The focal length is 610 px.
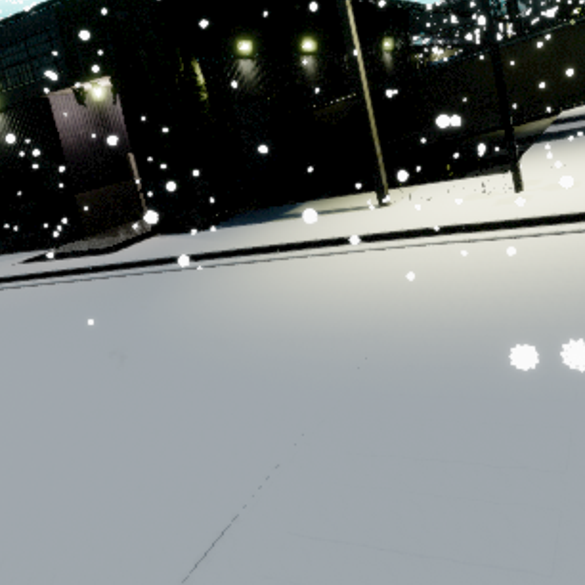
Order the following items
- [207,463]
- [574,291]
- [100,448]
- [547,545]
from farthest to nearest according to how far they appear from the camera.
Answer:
[574,291] → [100,448] → [207,463] → [547,545]

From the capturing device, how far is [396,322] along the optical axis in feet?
28.1

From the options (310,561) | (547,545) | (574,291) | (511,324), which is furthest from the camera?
(574,291)

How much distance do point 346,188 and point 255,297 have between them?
17.9 m

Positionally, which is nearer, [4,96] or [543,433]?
[543,433]

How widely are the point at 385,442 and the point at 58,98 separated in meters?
18.4

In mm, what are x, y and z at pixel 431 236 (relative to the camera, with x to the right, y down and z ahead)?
(2802, -1210, 12305)

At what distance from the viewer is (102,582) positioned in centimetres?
500

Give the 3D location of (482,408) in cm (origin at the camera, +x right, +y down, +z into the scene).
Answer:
(180, 103, 603)

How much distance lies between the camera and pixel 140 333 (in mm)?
10739

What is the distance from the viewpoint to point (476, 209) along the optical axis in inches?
507

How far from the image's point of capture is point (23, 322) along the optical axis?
13430 mm

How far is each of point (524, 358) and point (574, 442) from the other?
178 centimetres

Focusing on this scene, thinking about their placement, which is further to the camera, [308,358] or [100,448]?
[308,358]

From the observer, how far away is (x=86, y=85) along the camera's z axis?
61.5 feet

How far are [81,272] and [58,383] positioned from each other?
809cm

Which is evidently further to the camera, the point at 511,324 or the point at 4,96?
the point at 4,96

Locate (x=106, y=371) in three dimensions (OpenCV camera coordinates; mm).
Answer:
(-2727, 1075, 9332)

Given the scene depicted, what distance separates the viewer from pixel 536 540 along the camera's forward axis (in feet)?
14.3

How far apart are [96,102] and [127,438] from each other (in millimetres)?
17331

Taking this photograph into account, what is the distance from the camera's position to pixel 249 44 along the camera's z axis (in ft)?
68.7

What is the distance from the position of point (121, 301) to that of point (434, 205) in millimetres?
7381

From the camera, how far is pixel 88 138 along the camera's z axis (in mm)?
21043
